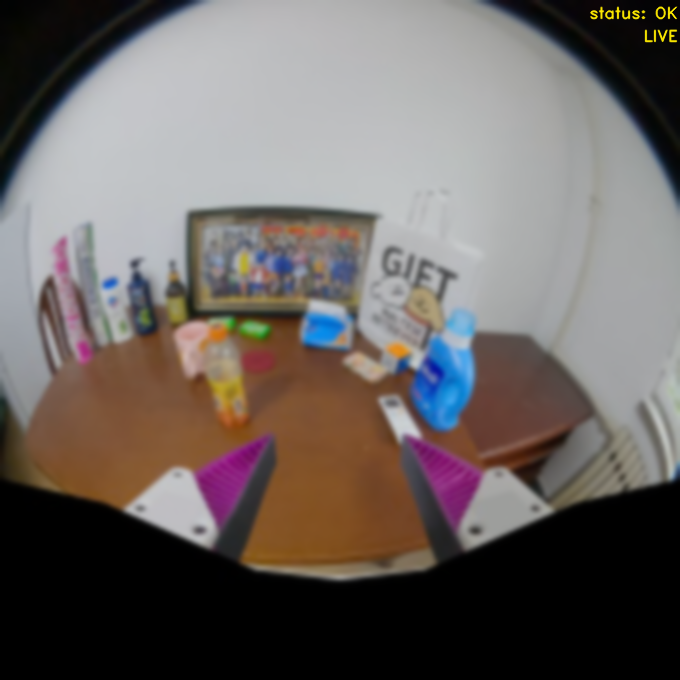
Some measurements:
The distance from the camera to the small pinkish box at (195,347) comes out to 21.4 inches.
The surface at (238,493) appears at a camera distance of 3.4 inches.
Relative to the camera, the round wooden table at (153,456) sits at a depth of 14.1 inches.
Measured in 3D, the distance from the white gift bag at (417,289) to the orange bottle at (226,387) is 19.0 inches.
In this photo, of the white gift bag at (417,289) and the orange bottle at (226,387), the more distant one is the white gift bag.
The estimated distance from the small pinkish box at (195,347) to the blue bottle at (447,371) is 21.4 inches.
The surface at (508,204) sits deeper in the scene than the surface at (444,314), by 8.9 inches.
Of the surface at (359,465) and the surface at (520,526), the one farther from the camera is the surface at (359,465).
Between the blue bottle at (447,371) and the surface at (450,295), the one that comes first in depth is the blue bottle at (447,371).
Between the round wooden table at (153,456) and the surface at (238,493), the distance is 17.3 inches.
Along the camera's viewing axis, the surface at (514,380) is 31.3 inches out.
